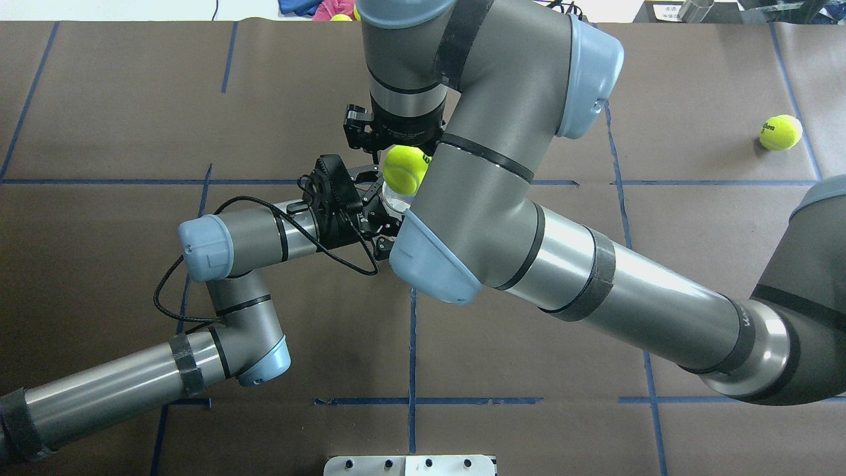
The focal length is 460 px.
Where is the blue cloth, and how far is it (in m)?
(307, 8), 1.172 m
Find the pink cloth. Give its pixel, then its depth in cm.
(329, 8), 115.9 cm
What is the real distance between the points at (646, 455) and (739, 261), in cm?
39.3
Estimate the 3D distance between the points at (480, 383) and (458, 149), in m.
0.542
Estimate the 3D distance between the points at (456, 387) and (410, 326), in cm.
12.5
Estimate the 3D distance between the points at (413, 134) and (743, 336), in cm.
34.9
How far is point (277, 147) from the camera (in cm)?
92.8
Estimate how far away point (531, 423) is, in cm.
74.4
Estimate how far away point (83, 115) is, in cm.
93.9
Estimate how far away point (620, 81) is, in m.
0.985
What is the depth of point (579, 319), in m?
0.377
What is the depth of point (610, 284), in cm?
35.4
